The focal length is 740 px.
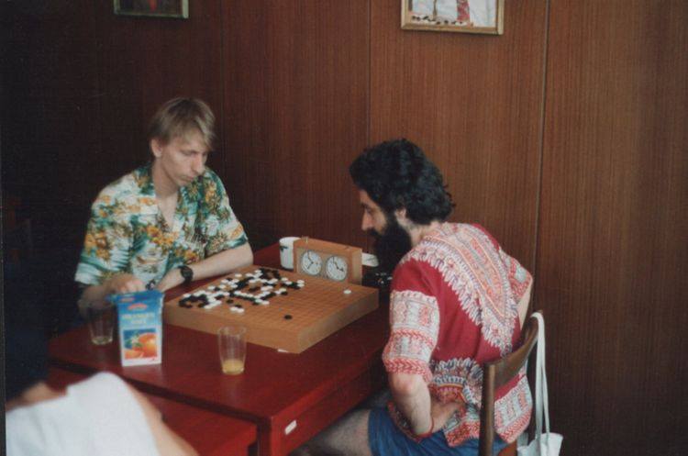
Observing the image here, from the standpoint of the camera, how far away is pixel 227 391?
1635 millimetres

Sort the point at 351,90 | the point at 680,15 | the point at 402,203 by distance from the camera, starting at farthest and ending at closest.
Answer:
the point at 351,90, the point at 680,15, the point at 402,203

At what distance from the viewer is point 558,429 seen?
9.05 ft

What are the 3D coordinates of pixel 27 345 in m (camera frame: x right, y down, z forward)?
(-0.45, 0.17, 1.06)

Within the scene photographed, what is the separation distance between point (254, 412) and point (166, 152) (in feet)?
3.86

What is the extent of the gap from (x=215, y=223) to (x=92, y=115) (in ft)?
5.10

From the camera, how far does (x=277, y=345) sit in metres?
1.85

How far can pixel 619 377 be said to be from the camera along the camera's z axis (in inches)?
102

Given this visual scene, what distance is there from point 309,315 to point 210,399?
0.42 meters

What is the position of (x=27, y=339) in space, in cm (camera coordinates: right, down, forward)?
(-45, 16, 106)

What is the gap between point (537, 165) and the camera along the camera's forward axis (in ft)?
8.59

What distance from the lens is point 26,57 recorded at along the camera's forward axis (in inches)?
122

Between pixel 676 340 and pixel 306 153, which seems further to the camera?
pixel 306 153

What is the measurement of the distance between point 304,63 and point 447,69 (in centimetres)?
67

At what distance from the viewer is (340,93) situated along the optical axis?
3041mm

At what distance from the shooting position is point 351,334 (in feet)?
6.44

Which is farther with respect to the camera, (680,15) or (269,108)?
(269,108)

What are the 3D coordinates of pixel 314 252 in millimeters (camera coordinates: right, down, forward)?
(-92, 76, 2287)

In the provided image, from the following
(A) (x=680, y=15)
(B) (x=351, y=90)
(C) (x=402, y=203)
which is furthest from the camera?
(B) (x=351, y=90)

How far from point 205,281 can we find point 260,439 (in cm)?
90

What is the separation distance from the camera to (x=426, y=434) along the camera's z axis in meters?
1.74

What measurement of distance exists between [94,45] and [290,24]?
1.13 meters

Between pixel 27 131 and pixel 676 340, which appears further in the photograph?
pixel 27 131
